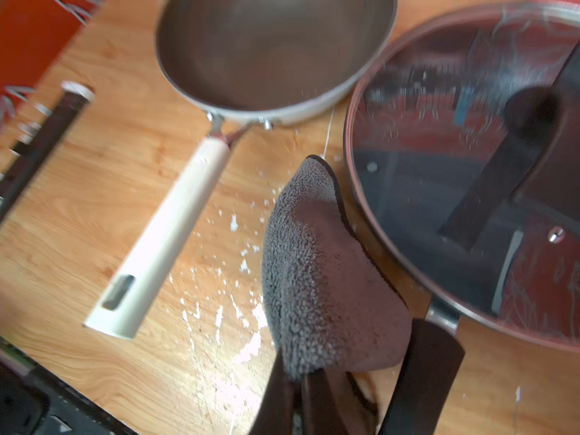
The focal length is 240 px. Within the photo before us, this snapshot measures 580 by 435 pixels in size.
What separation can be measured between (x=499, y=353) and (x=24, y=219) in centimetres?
63.6

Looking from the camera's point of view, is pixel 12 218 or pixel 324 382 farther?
pixel 12 218

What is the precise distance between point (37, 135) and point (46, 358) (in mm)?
332

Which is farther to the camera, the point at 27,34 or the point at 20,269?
the point at 27,34

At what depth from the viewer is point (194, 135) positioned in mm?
379

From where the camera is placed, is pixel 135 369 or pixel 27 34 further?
pixel 27 34

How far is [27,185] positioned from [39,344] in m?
0.235

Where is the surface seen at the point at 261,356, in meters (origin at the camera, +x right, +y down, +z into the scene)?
(-0.031, 0.141, 0.269)

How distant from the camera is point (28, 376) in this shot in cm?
30.8

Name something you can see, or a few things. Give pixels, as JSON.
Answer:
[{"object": "black-handled glass lid", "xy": [447, 189]}, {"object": "cloth", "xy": [315, 270]}]

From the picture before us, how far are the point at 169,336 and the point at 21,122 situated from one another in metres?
0.472

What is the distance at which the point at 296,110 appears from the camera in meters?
0.257

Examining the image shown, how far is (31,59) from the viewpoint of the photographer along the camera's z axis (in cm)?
49.7

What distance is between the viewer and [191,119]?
0.390 m

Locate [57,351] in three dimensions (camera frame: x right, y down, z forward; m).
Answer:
(-0.284, 0.152, 0.311)

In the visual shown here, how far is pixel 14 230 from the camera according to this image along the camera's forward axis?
14.92 inches

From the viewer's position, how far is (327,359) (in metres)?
0.077

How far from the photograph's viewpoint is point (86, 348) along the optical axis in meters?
0.306
